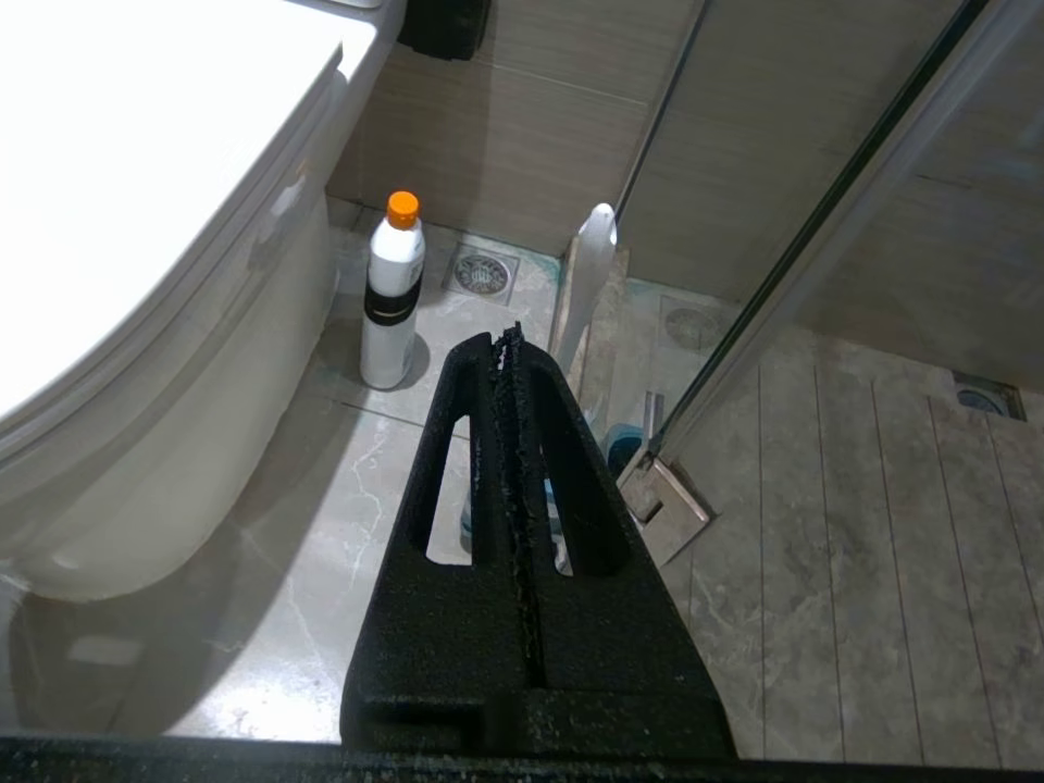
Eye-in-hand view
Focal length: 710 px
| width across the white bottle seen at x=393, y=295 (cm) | 6 |
